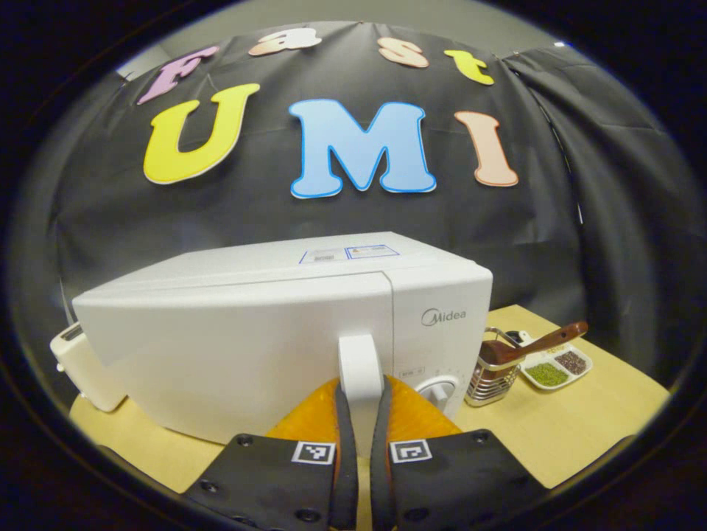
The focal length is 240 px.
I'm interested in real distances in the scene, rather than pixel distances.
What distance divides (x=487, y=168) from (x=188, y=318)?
30.18 inches

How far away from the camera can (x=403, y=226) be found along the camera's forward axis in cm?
56.3

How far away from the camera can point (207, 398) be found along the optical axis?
14.4cm

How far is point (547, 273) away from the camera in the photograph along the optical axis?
24.11 inches

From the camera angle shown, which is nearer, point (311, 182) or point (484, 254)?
point (311, 182)

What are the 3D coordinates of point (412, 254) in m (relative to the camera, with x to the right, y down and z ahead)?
(0.051, -0.011, 0.199)

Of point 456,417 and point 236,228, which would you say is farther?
point 236,228

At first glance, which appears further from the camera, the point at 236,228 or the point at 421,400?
the point at 236,228

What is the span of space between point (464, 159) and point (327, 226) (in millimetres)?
443

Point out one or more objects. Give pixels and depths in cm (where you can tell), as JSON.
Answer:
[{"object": "small white appliance", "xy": [83, 366]}, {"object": "white microwave oven", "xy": [243, 332], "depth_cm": 13.1}, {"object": "wire basket", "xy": [490, 373]}, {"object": "brown spoon", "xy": [537, 341], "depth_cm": 21.0}]

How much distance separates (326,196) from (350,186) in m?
0.063

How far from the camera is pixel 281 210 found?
19.98 inches

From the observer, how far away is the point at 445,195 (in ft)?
1.847

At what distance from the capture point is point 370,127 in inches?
19.69

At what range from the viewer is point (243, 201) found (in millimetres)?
482

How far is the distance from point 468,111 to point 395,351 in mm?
806

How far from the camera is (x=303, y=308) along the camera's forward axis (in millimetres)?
131

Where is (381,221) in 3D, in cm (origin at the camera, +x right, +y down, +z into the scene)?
(6.8, -12.0, 55.5)
